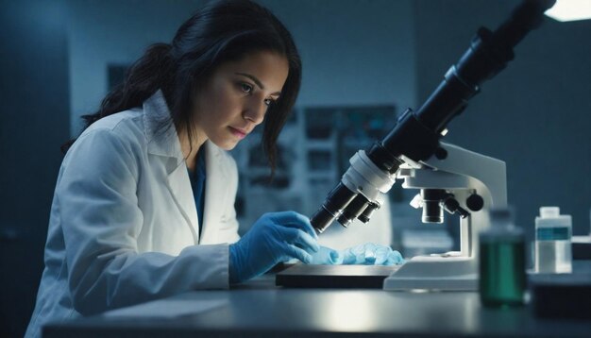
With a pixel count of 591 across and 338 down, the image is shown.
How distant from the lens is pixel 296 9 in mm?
3619

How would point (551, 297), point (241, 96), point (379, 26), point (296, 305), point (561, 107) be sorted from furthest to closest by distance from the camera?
point (379, 26) > point (561, 107) > point (241, 96) > point (296, 305) > point (551, 297)

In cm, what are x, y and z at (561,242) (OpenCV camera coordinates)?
(52, 14, 124)

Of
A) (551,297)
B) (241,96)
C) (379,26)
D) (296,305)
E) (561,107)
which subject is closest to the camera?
(551,297)

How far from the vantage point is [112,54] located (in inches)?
147

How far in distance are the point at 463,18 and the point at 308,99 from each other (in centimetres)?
103

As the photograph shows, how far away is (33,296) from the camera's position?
325 cm

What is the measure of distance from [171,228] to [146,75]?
44 centimetres

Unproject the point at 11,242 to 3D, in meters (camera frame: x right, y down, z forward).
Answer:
(-1.46, 0.38, 3.23)

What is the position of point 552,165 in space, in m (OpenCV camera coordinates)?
(1.16, -0.01, 2.84)

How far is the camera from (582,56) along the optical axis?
2.84m

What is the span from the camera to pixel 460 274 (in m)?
1.13

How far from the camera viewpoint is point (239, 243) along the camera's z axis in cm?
131

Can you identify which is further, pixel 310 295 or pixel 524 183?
pixel 524 183

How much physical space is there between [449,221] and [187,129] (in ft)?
6.13

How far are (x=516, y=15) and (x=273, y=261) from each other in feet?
2.13

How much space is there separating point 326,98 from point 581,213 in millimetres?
1511

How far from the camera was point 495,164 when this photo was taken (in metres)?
1.17

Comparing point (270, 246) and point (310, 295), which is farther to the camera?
point (270, 246)

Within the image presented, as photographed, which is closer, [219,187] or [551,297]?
[551,297]

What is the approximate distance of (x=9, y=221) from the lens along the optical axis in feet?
10.6

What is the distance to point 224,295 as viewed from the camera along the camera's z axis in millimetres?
1079

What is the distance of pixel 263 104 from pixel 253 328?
3.11 feet
